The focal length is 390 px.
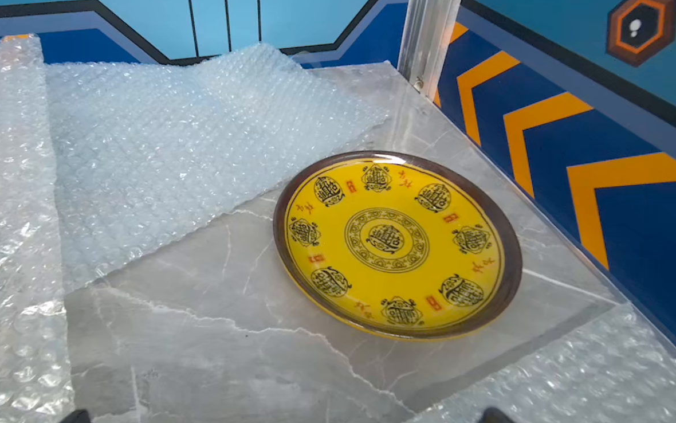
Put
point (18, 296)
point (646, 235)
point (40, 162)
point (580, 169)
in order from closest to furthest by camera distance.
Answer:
point (18, 296)
point (40, 162)
point (646, 235)
point (580, 169)

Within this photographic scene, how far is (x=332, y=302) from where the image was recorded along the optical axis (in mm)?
221

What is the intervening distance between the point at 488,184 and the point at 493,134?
0.12m

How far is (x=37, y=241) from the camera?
0.18 m

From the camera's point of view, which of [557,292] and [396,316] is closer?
[396,316]

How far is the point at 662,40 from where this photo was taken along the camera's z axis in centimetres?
26.4

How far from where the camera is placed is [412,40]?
47.1cm

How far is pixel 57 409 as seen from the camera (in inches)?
5.68

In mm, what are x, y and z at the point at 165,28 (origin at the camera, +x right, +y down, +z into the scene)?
(-186, -183, 392)

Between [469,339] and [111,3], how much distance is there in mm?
418

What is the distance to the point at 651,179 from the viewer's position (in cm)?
28.4

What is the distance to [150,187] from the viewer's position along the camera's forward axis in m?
0.25

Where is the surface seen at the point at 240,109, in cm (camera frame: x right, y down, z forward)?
(-9.0, -8.7, 34.1)

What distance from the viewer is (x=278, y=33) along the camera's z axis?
1.451 feet

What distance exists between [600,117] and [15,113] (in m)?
0.41

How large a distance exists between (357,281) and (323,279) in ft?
0.07

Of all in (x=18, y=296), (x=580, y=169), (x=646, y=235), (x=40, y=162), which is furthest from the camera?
(x=580, y=169)

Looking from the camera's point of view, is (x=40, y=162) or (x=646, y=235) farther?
(x=646, y=235)

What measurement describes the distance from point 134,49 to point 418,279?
14.46 inches

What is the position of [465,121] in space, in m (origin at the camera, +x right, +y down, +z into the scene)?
(0.139, -0.094, 0.458)

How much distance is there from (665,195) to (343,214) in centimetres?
20.4

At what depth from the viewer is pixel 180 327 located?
0.21 meters

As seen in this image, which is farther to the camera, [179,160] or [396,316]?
[179,160]
